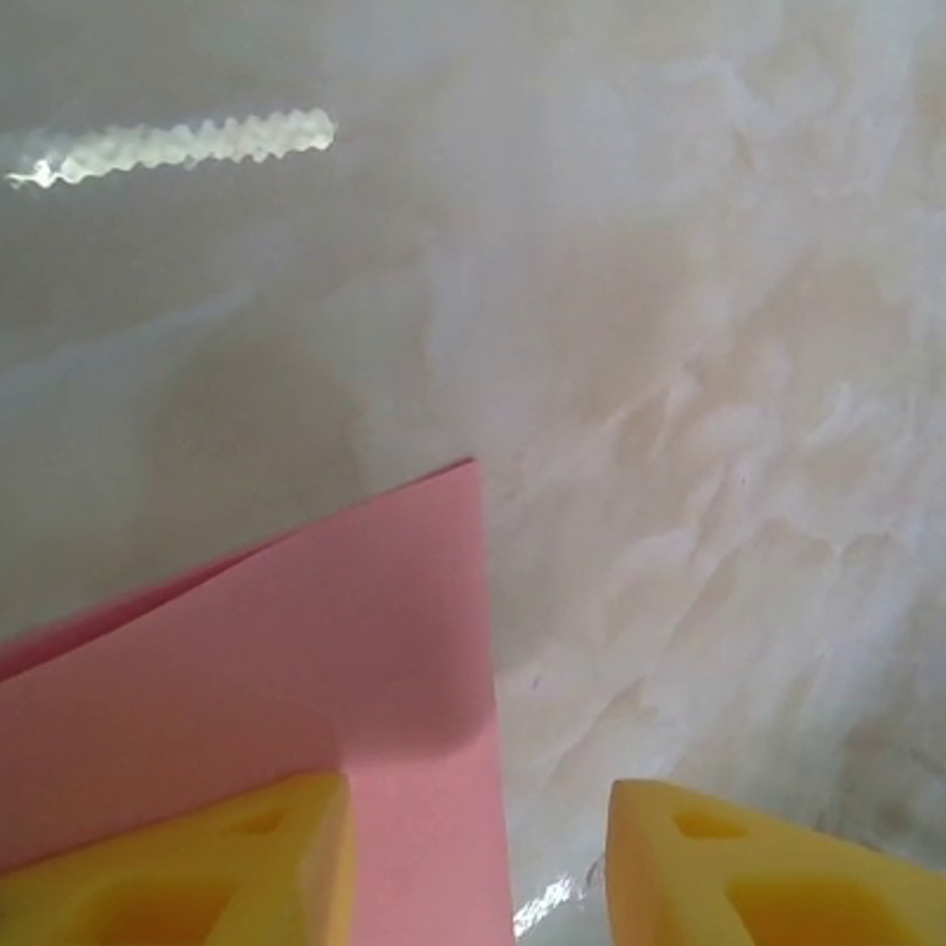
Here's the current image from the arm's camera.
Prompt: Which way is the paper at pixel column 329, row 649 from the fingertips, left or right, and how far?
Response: 1.4 cm to the left.

